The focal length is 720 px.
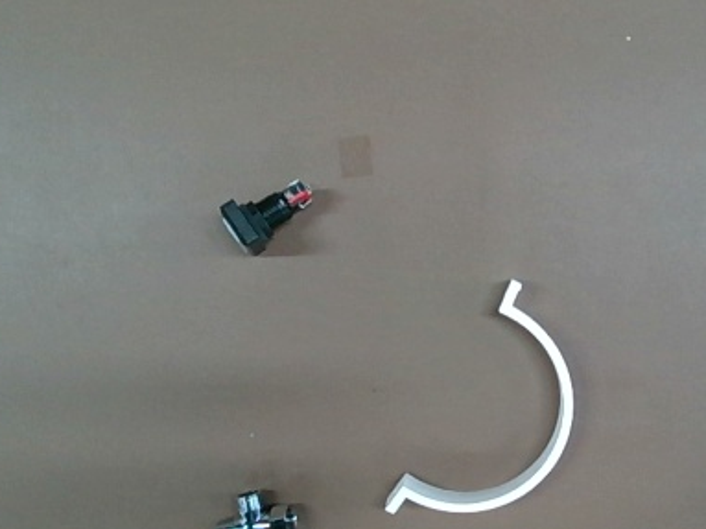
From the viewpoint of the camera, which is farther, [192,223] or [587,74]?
[192,223]

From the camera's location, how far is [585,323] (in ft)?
1.667

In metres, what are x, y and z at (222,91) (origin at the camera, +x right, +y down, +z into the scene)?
(-0.094, -0.126, 0.553)

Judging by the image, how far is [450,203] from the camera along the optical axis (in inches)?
20.67

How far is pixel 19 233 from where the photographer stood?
0.577 metres

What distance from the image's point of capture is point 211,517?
553 millimetres

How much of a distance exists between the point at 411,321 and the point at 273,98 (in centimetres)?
19.2

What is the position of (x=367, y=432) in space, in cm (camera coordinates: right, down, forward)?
(1.1, 12.6, 53.3)

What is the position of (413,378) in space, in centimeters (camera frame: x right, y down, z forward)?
(4.6, 8.5, 52.8)

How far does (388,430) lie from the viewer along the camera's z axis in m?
0.531

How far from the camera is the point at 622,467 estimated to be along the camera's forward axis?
19.79 inches

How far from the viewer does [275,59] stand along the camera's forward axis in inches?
21.51

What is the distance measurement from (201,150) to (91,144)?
0.274 feet

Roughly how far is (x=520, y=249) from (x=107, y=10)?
1.147ft

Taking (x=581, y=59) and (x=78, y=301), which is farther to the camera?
(x=78, y=301)

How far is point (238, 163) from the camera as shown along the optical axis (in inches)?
21.67

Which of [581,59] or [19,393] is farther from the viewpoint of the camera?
[19,393]

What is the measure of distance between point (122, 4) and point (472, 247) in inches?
12.28

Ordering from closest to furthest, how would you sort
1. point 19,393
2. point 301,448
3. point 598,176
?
point 598,176 < point 301,448 < point 19,393

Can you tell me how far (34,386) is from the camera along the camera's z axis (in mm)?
575

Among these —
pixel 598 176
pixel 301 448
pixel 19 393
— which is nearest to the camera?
pixel 598 176

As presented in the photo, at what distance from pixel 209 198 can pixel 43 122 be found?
136 millimetres

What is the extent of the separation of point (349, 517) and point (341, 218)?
226 millimetres
